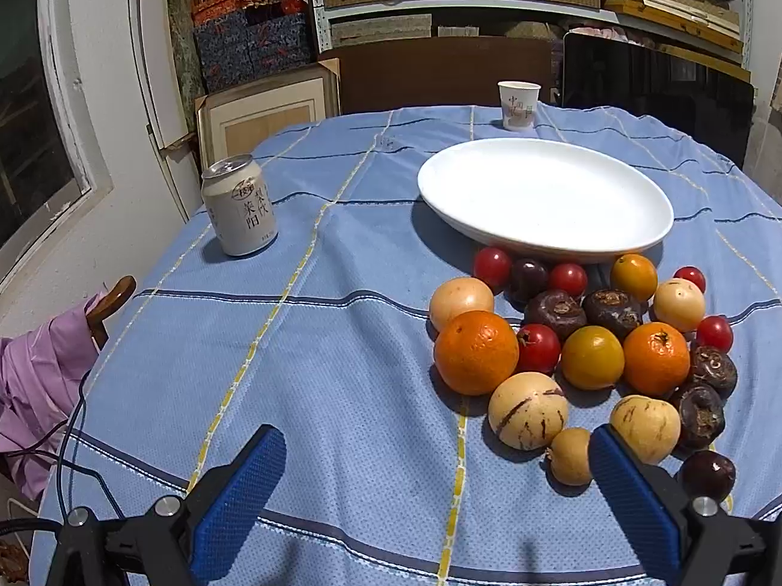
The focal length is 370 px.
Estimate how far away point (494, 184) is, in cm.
38.1
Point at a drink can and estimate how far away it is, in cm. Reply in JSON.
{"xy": [232, 183], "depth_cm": 27.7}
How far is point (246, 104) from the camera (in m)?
1.146
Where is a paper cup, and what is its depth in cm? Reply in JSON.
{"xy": [519, 96], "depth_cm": 50.9}
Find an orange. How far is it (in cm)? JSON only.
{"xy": [476, 351], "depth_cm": 18.7}
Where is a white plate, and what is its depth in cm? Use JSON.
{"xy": [529, 196], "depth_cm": 36.2}
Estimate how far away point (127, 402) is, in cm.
20.3
